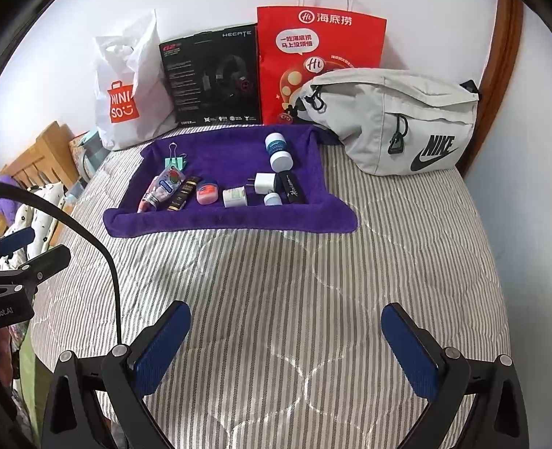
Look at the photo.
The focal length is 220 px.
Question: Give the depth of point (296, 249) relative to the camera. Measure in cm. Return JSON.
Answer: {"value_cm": 29.1}

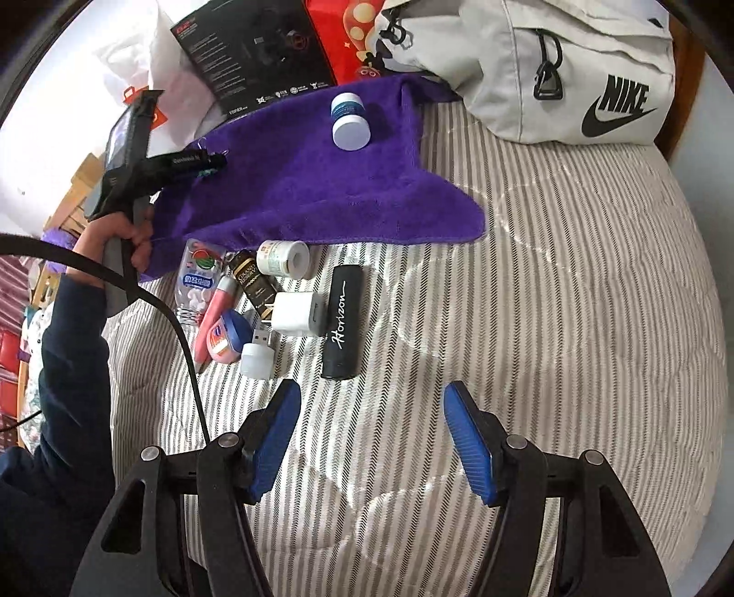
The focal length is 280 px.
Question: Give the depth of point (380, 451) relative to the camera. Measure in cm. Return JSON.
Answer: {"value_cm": 15.8}

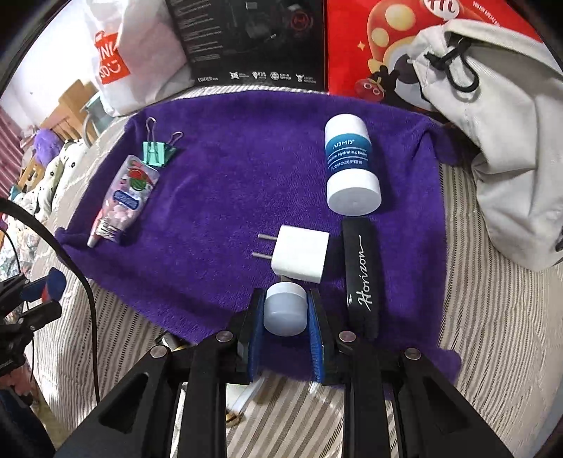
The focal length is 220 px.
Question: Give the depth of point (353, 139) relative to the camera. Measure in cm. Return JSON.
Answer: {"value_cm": 13.3}

